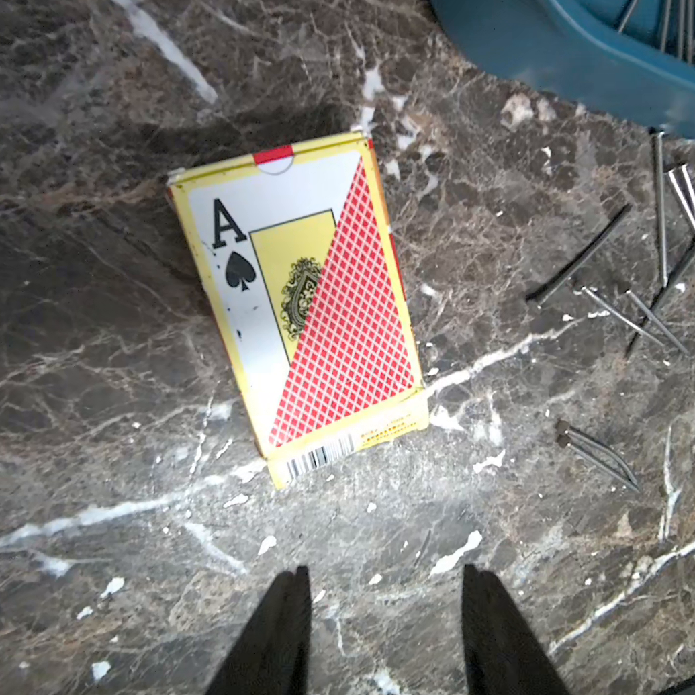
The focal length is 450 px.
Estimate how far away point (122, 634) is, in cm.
16.7
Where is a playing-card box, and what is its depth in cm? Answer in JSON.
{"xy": [286, 224], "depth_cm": 14.7}
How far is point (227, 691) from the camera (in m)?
0.064
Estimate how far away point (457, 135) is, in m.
0.186
